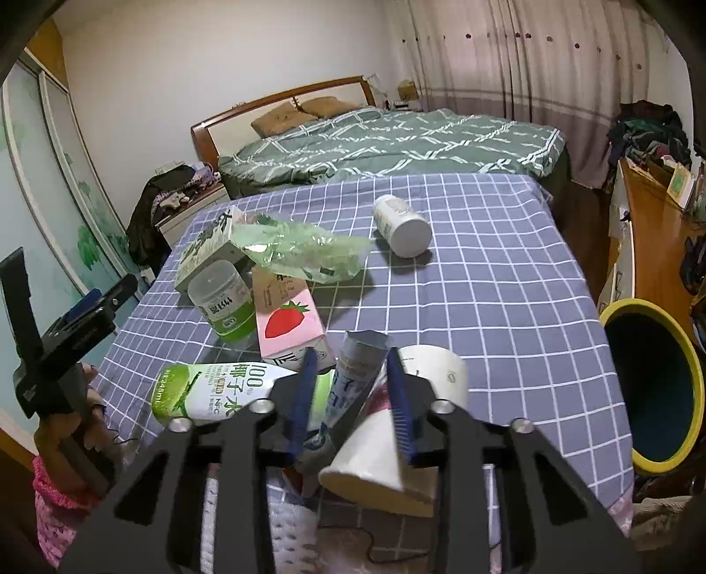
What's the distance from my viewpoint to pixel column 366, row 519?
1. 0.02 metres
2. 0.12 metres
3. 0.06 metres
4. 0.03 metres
2. 0.12 metres
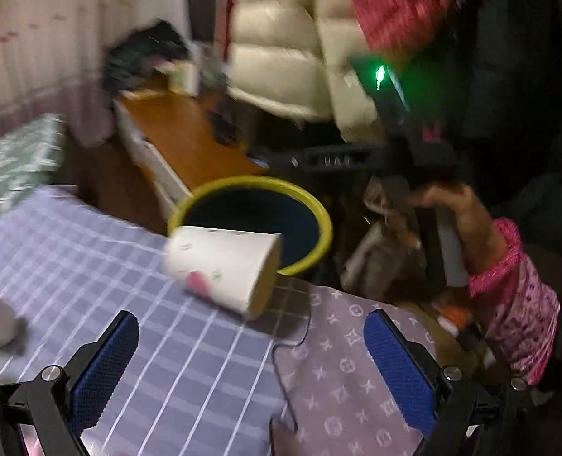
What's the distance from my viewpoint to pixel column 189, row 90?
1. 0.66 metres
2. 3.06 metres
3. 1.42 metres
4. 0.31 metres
3. 1.42 metres
